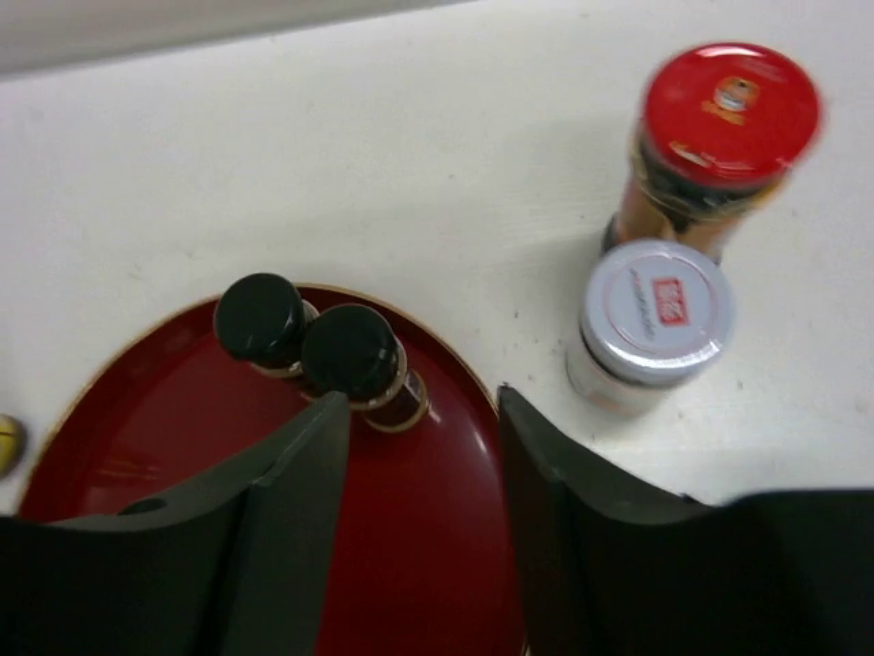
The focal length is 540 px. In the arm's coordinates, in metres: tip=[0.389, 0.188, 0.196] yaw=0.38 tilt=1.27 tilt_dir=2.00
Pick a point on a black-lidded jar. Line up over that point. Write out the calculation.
Black-lidded jar: pixel (262, 317)
Spot straight below the gripper: (483, 478)
Offset right in the picture ≈ -0.082 m
Offset up in the picture ≈ 0.058 m
Picture right, in the arm's axes = (cos(yaw), sin(yaw)) = (cos(0.38), sin(0.38)) = (0.929, 0.371)
Picture up, in the arm's axes = (-sin(yaw), cos(yaw)) = (-0.371, 0.929)
Move = offset right × picture right + offset up × picture up = -0.082 × (0.929, 0.371) + 0.058 × (-0.371, 0.929) = (-0.098, 0.023) m
Target = tip + move = (0.389, 0.188) + (-0.098, 0.023) = (0.291, 0.211) m
Length of the move = √((-0.098)² + 0.023²) = 0.101 m
Lined up to begin with (within 0.02 m)? 0.101 ≥ 0.02, so no
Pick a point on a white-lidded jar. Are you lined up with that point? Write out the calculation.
White-lidded jar: pixel (657, 313)
Spot straight below the gripper: (483, 478)
Offset right in the picture ≈ 0.084 m
Offset up in the picture ≈ 0.052 m
Picture right, in the arm's axes = (cos(yaw), sin(yaw)) = (cos(0.38), sin(0.38)) = (0.929, 0.371)
Picture up, in the arm's axes = (-sin(yaw), cos(yaw)) = (-0.371, 0.929)
Move = offset right × picture right + offset up × picture up = 0.084 × (0.929, 0.371) + 0.052 × (-0.371, 0.929) = (0.059, 0.079) m
Target = tip + move = (0.389, 0.188) + (0.059, 0.079) = (0.448, 0.267) m
Length of the move = √(0.059² + 0.079²) = 0.099 m
Lined up (within 0.02 m)? 0.099 ≥ 0.02, so no
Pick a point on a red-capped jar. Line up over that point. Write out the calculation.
Red-capped jar: pixel (732, 110)
Spot straight below the gripper: (483, 478)
Offset right in the picture ≈ 0.115 m
Offset up in the picture ≈ 0.116 m
Picture right, in the arm's axes = (cos(yaw), sin(yaw)) = (cos(0.38), sin(0.38)) = (0.929, 0.371)
Picture up, in the arm's axes = (-sin(yaw), cos(yaw)) = (-0.371, 0.929)
Move = offset right × picture right + offset up × picture up = 0.115 × (0.929, 0.371) + 0.116 × (-0.371, 0.929) = (0.064, 0.150) m
Target = tip + move = (0.389, 0.188) + (0.064, 0.150) = (0.453, 0.338) m
Length of the move = √(0.064² + 0.150²) = 0.163 m
Lined up to begin with (within 0.02 m)? 0.163 ≥ 0.02, so no
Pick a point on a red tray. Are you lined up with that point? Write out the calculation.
Red tray: pixel (424, 574)
Spot straight below the gripper: (483, 478)
Offset right in the picture ≈ -0.035 m
Offset up in the picture ≈ -0.049 m
Picture right, in the arm's axes = (cos(yaw), sin(yaw)) = (cos(0.38), sin(0.38)) = (0.929, 0.371)
Picture up, in the arm's axes = (-sin(yaw), cos(yaw)) = (-0.371, 0.929)
Move = offset right × picture right + offset up × picture up = -0.035 × (0.929, 0.371) + (-0.049) × (-0.371, 0.929) = (-0.014, -0.059) m
Target = tip + move = (0.389, 0.188) + (-0.014, -0.059) = (0.375, 0.129) m
Length of the move = √((-0.014)² + (-0.059)²) = 0.061 m
Lined up (within 0.02 m)? 0.061 ≥ 0.02, so no
